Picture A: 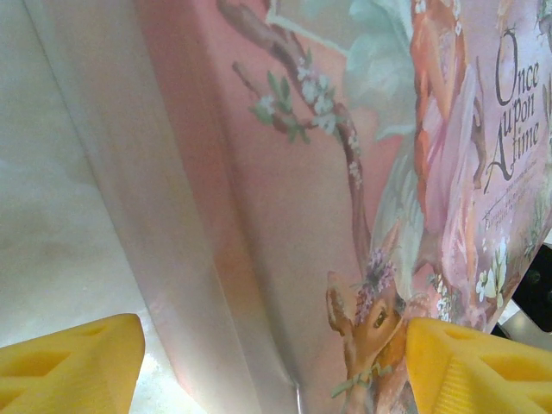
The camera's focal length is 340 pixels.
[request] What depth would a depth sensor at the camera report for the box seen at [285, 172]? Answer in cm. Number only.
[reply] 5.6
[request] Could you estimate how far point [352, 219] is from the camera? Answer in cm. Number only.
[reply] 6.7
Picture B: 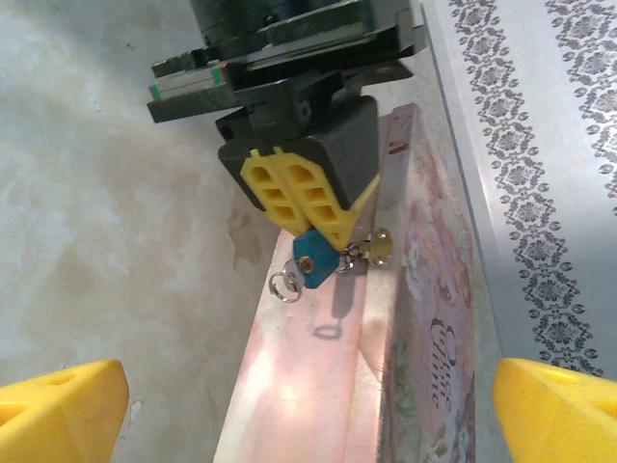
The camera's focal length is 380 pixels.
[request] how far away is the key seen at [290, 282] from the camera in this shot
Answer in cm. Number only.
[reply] 16.3
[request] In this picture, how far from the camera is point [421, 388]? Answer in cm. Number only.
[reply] 19.7
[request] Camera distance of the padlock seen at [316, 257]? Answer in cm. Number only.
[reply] 17.1
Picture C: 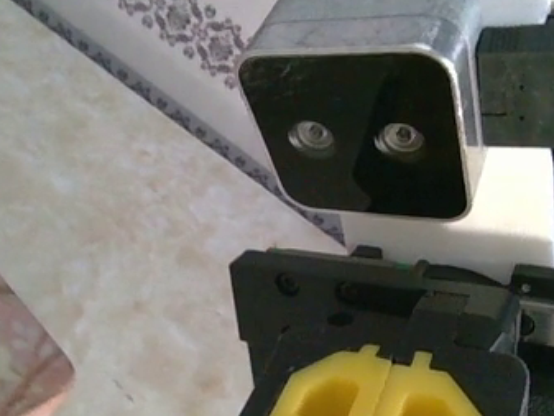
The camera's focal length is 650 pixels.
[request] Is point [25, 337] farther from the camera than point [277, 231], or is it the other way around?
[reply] point [277, 231]
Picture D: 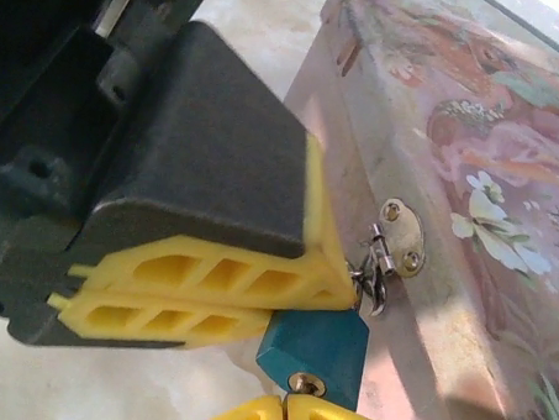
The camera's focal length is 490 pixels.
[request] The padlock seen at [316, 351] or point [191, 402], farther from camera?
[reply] point [191, 402]
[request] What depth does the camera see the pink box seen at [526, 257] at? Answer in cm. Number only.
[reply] 13.2
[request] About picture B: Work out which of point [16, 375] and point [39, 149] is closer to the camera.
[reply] point [16, 375]
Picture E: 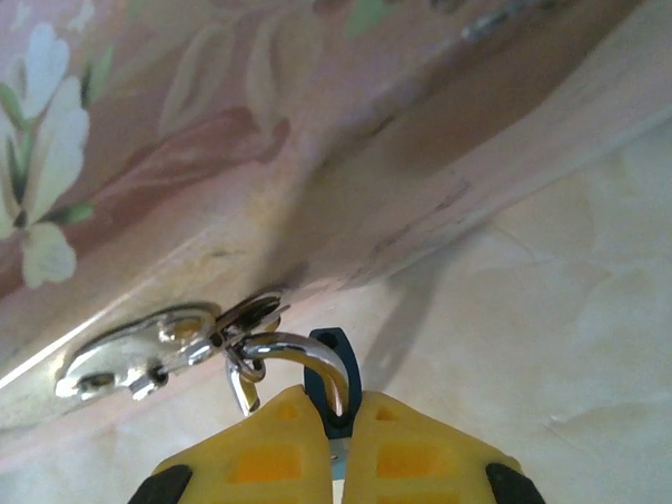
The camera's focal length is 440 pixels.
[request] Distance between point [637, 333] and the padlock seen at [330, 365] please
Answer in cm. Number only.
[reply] 7.2
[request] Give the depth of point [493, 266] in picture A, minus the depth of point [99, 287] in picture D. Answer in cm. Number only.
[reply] 5.9
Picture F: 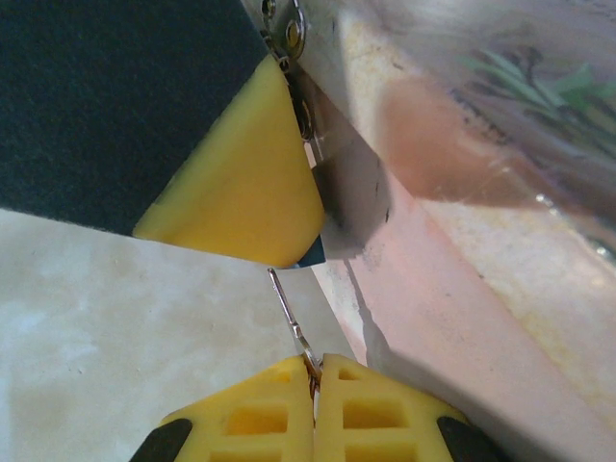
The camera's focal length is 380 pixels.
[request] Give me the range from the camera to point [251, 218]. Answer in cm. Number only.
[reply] 6.6
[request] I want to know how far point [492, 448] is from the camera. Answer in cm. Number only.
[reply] 6.4
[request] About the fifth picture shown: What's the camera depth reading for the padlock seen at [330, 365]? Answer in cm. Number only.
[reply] 7.9
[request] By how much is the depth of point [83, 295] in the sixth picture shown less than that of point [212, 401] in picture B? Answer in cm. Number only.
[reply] 6.9
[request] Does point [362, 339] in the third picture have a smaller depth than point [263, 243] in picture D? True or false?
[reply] False.
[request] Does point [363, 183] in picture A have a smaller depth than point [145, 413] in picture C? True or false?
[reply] True.
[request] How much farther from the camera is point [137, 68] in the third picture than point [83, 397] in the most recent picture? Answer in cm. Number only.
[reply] 65.2
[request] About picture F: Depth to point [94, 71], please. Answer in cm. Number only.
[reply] 4.8
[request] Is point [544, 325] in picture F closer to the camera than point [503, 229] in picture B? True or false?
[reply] True.
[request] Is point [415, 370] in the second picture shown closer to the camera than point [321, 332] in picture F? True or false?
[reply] False.
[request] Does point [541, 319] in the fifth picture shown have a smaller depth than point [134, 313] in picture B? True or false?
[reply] True.
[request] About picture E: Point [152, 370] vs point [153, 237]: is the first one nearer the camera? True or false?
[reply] False.
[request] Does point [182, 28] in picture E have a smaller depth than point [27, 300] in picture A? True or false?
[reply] True.
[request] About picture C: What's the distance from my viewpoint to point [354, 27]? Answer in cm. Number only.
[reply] 11.7
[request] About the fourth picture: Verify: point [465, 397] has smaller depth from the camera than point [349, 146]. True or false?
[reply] True.
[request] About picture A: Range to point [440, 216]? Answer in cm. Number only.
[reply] 9.7
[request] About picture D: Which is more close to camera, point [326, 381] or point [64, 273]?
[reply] point [64, 273]
